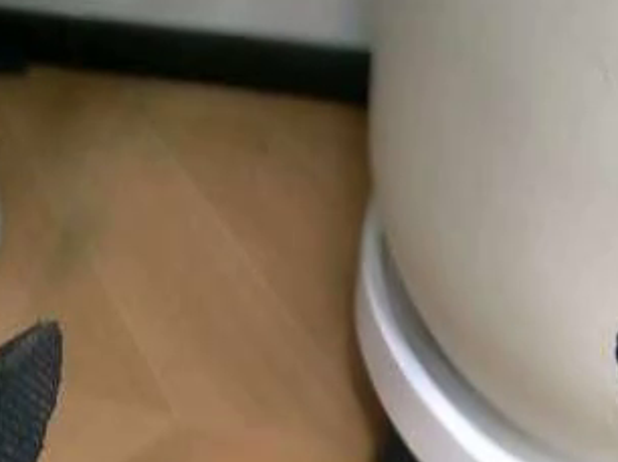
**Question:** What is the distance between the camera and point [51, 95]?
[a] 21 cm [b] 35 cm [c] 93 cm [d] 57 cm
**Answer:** c

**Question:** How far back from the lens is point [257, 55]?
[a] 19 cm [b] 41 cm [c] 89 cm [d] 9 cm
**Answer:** c

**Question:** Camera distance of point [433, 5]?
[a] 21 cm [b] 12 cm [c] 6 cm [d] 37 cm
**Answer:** d

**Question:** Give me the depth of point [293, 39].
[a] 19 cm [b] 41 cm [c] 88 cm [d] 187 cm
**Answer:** c

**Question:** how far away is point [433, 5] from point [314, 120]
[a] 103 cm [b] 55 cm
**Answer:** b

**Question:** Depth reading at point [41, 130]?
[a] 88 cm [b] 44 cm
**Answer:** a

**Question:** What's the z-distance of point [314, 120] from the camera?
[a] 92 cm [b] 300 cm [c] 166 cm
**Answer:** a

